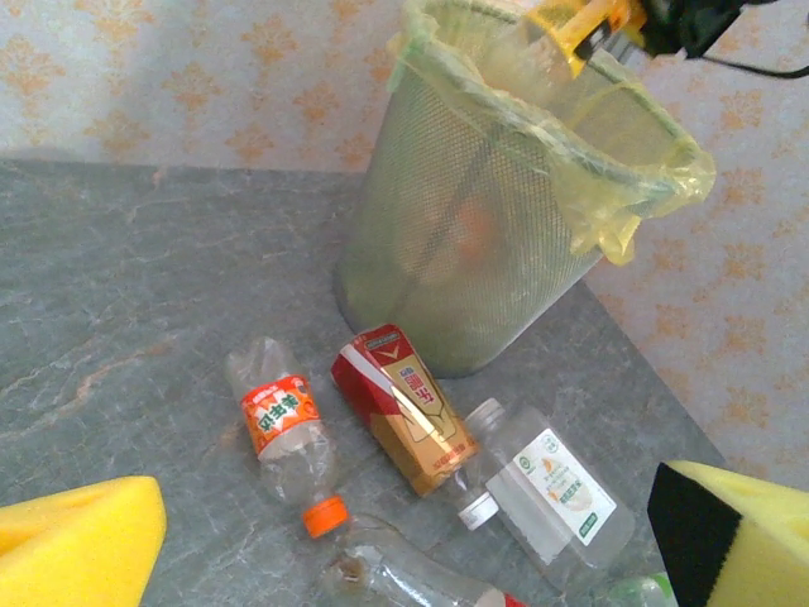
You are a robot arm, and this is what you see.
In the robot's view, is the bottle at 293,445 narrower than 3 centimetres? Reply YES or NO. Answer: NO
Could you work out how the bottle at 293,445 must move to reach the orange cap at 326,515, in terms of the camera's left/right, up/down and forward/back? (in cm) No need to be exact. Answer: right by 2; down by 5; back by 1
